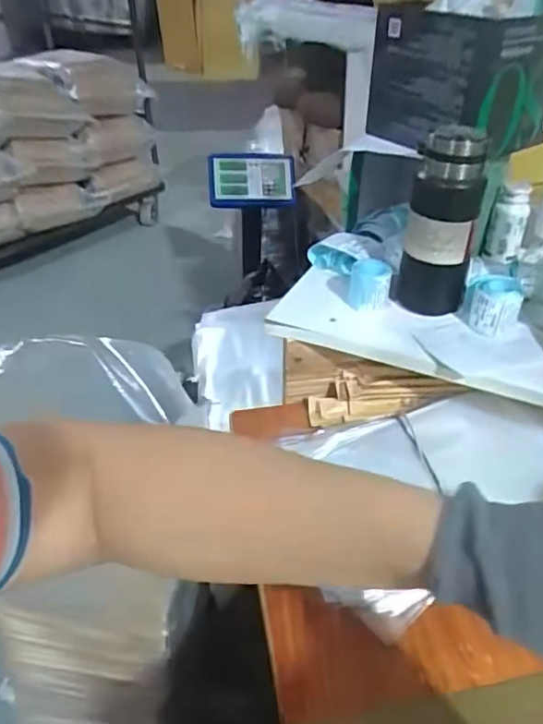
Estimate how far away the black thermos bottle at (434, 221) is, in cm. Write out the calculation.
Endpoints: (461, 126), (423, 315)
Physical size ~ 23.0 cm
Apparent size = sqrt((461 - 423)**2 + (315 - 126)**2) = 193 px
Focal length ~ 560 px
Distance from the camera = focal length * physical size / apparent size = 560 * 23.0 / 193 = 66.7 cm
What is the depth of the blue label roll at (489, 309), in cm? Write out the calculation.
Endpoints: (493, 274), (493, 336)
Physical size ~ 7.6 cm
Apparent size = 336 - 274 = 62 px
Distance from the camera = focal length * physical size / apparent size = 560 * 7.6 / 62 = 68.6 cm
